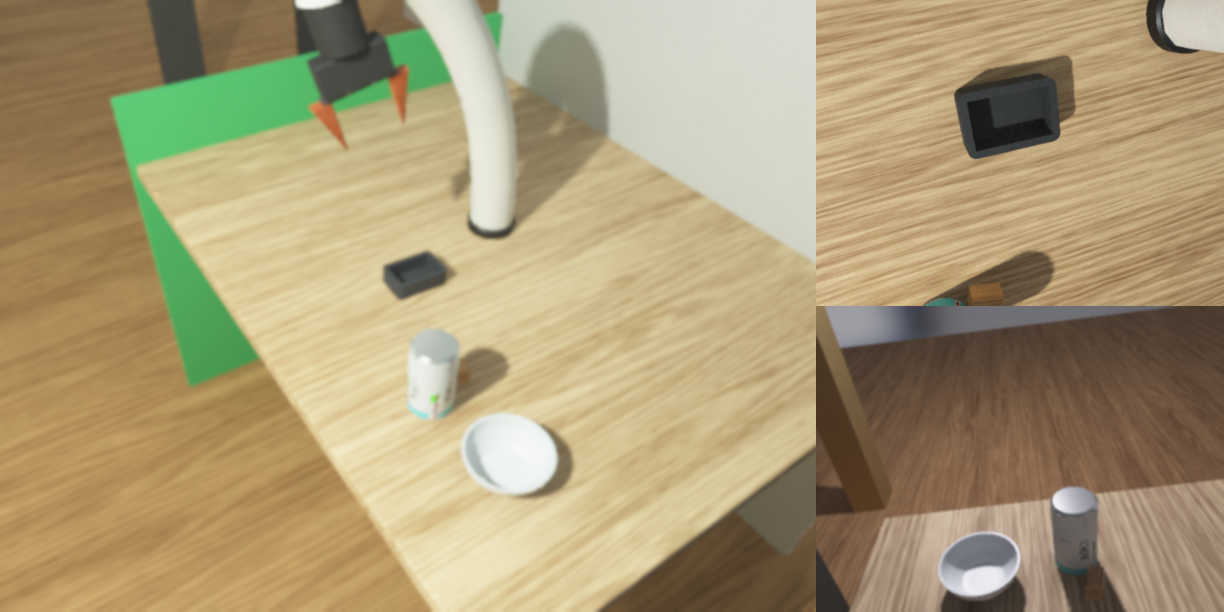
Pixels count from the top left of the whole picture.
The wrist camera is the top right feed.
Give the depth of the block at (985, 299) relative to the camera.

about 16.3 in

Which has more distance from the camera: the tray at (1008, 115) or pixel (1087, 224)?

pixel (1087, 224)

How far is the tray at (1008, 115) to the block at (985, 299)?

about 8.4 in

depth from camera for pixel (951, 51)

about 13.2 in

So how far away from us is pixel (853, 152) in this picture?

about 13.4 in

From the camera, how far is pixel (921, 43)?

about 12.8 in

